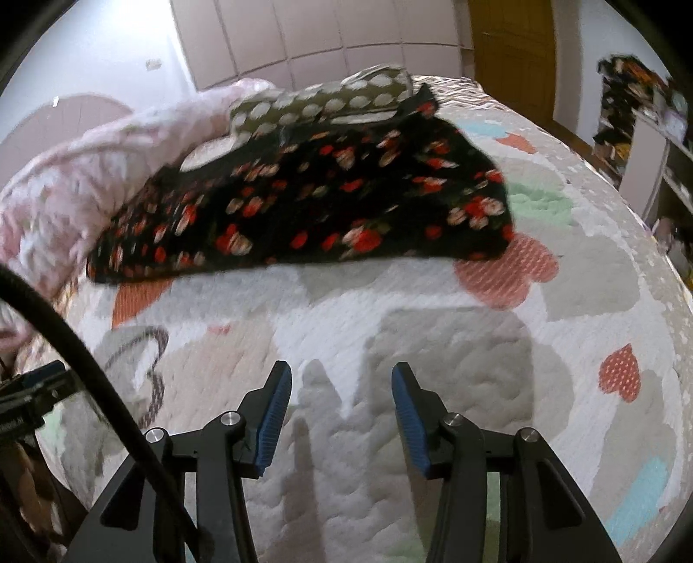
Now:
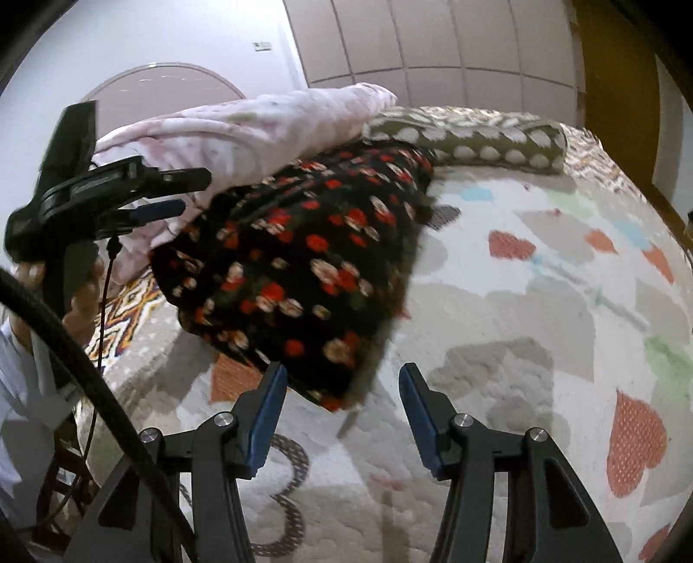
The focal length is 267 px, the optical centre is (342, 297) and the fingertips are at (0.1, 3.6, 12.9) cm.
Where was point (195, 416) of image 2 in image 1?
[99, 335]
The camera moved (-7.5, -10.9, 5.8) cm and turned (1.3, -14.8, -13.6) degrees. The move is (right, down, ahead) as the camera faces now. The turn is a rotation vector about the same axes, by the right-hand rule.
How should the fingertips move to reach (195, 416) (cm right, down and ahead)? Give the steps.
In image 1: (99, 335)
Lens distortion: too large to triangulate
Depth ≈ 18.1 cm
Right of the camera ≈ -12.2 cm
Down from the camera ≈ 9.9 cm
From the fingertips = (right, down, depth) - fingertips = (-12.2, 9.9, 18.1) - (0.1, 3.6, 12.9) = (-12.3, 6.3, 5.2) cm
Between the fingers? no
